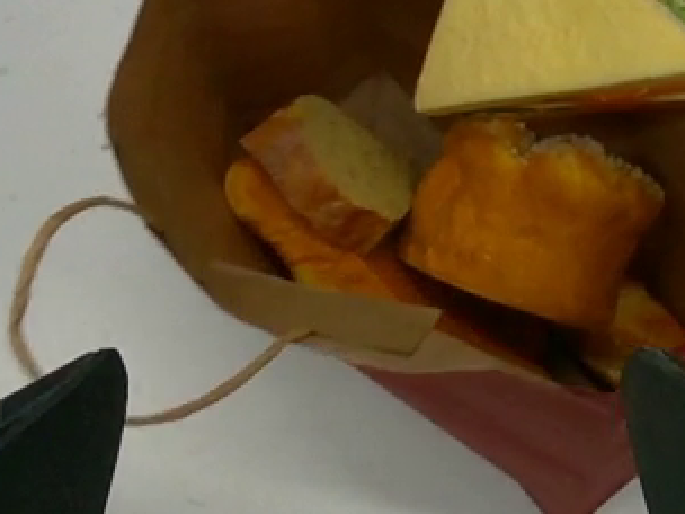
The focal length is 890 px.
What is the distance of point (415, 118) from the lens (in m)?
0.573

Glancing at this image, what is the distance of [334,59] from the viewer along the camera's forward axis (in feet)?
1.736

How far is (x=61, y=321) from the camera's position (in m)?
0.586

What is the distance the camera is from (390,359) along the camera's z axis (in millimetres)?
299

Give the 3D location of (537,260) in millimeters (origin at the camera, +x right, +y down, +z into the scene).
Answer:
(92, 2, 415)

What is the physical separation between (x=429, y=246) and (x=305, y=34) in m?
0.140

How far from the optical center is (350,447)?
538mm

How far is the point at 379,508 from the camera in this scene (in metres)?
0.525

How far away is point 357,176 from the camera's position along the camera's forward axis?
451 millimetres

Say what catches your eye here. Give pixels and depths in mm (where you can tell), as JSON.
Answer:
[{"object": "pale-yellow sandwich wedge", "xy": [550, 12], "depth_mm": 357}, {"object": "orange-brown bun", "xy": [528, 217], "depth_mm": 414}, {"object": "bag", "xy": [544, 418], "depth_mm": 331}, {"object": "tan cord handle", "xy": [21, 300]}, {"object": "cut slice", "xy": [325, 165], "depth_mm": 433}]

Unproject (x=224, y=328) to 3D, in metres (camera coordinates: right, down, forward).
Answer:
(-0.075, 0.045, 0.572)

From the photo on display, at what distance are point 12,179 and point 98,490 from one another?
53.2 centimetres

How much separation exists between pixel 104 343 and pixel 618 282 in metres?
0.324

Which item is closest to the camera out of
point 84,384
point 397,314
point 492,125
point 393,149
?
point 84,384

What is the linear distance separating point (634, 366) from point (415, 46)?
416 mm

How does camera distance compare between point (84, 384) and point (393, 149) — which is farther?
point (393, 149)

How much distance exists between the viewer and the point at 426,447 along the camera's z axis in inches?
20.98

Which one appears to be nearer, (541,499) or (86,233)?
(541,499)
